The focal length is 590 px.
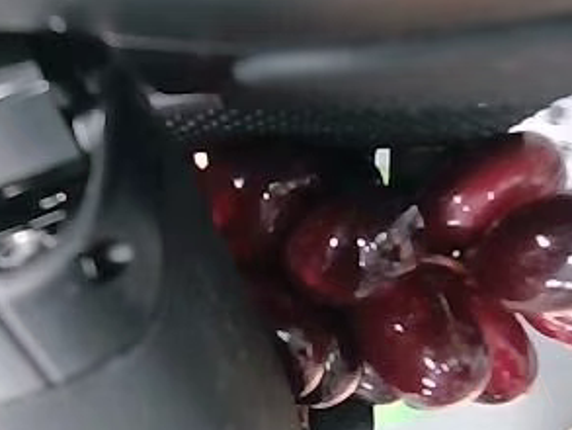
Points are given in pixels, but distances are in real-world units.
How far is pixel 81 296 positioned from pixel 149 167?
15mm

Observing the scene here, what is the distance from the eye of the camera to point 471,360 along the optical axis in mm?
94

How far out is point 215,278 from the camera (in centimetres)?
6.4

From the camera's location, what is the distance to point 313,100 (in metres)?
0.071

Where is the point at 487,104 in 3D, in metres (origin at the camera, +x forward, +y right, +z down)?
(0.072, 0.023, -0.012)

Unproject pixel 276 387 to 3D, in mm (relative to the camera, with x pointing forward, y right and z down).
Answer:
(73, -1, 22)

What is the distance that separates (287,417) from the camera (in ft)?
0.251

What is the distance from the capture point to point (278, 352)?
0.083 meters

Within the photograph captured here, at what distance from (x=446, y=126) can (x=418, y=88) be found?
0.022m

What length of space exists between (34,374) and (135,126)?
0.083 feet

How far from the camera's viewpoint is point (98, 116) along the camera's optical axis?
0.183 ft

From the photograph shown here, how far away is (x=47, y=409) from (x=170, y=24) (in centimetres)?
3.6

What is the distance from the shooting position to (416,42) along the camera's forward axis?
56mm

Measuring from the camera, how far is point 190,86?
0.067m

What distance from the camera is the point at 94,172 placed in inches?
2.12

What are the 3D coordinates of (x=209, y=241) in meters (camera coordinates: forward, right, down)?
(0.065, -0.008, 0.003)

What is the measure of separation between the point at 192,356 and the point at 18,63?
0.030 m

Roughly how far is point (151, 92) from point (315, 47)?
2.2 centimetres
